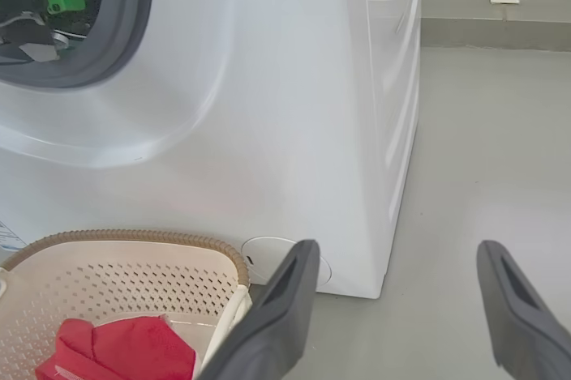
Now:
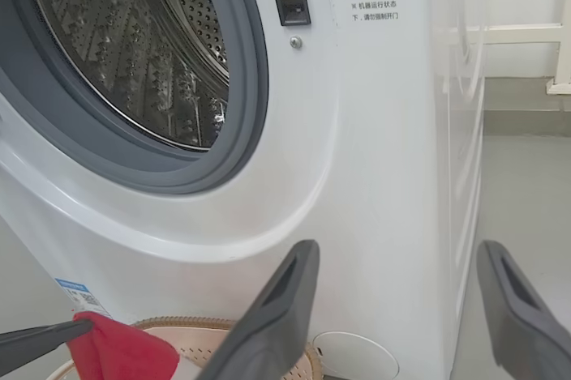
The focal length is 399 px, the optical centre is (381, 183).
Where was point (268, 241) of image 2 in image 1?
[172, 140]
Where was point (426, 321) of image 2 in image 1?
[352, 218]
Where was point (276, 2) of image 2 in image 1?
out of view
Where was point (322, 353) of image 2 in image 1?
[252, 262]
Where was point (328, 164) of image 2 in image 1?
[228, 40]
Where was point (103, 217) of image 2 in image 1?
out of view
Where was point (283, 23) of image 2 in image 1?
out of view
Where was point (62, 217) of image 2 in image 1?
out of view
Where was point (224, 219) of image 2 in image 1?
[123, 117]
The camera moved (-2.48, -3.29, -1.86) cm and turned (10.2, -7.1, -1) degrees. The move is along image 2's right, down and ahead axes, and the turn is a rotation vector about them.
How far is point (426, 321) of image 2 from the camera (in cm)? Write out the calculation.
Same point in image 1: (352, 218)
Lens distortion: small
With the camera's turn undone = (352, 218) rotated by (-10.2, 7.1, 1) degrees = (400, 291)
Disparity in y = 291 - 321 = -30 px
Pixels from centre = 291 - 183 = 108 px
Depth = (focal length · move down - pixels from centre · move ahead) / disparity = (399 · (-3.29) - 108 · (-1.86)) / (-30) = (-1312.71 - (-200.88)) / (-30) = -1111.83 / (-30) = 37.1 cm
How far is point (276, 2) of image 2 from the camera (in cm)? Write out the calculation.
Same point in image 1: out of view, so can't triangulate
Depth by eye ≈ 26.2 cm
